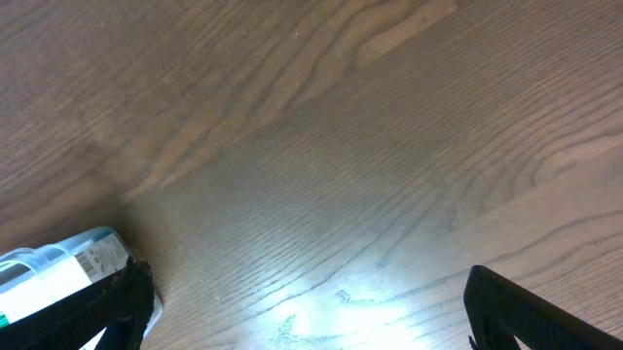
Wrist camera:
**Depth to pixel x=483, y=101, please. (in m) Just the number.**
0.288

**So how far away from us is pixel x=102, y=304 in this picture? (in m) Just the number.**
0.072

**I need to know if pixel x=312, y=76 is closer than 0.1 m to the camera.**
Nope

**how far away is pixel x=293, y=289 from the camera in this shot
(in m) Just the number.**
0.321

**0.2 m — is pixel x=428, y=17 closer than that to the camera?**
Nope

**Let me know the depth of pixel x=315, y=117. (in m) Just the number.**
0.295

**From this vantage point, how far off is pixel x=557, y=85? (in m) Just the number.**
0.283

